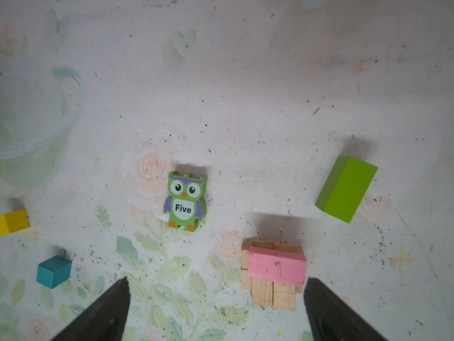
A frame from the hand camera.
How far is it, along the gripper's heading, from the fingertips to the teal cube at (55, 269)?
Approx. 14.7 cm.
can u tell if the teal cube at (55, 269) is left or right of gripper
Left.
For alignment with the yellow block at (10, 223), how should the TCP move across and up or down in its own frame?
Left: 32.4 cm and down: 10.3 cm.
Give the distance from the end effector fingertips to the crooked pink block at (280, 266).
Approx. 13.5 cm.
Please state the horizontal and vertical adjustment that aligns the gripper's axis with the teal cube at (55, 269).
Left: 24.8 cm and down: 15.9 cm.
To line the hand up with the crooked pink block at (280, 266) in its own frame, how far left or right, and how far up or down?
Right: 6.9 cm and down: 8.2 cm.
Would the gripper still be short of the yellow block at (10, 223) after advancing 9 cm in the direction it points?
Yes.
